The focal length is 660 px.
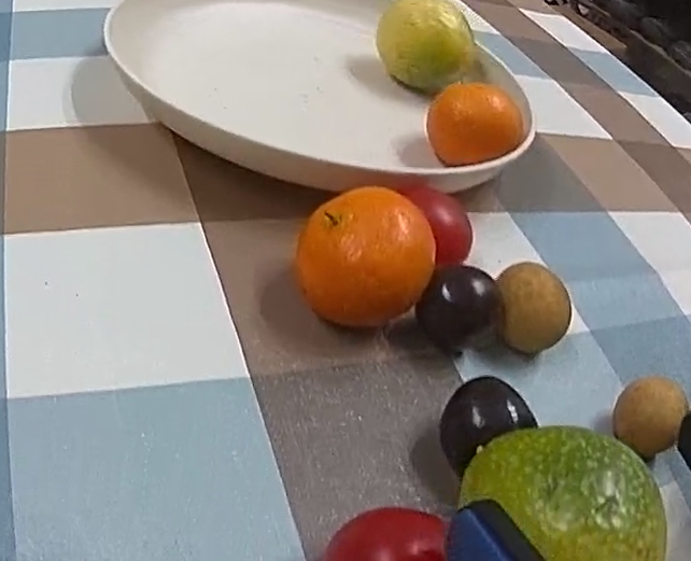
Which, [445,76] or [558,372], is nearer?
[558,372]

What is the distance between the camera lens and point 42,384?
0.163 m

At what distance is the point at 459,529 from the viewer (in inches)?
4.39

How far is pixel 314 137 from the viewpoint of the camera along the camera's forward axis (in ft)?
0.904

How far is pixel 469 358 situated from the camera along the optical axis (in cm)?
21.2

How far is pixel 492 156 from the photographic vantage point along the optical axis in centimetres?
26.9

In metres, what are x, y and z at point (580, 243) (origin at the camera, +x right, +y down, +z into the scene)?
(0.104, -0.016, 0.279)

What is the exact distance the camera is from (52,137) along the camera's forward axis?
0.242 metres

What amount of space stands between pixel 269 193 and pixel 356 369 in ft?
0.276

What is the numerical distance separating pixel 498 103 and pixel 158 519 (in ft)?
0.687

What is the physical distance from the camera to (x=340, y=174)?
0.229 m

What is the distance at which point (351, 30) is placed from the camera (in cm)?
36.7

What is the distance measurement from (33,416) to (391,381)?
0.102 metres

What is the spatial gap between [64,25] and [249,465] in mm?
272

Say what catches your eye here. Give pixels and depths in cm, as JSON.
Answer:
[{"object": "small orange", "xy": [476, 124], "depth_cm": 26.5}, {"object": "yellow-green citrus", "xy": [425, 40], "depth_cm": 30.8}, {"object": "cream plate", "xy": [253, 86], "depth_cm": 29.5}, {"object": "large green fruit", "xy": [570, 517], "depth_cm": 12.7}]

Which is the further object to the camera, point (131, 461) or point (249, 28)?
point (249, 28)

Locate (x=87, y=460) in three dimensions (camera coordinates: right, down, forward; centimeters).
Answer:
(-6.3, 4.5, 15.1)

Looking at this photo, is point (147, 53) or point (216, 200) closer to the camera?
point (216, 200)
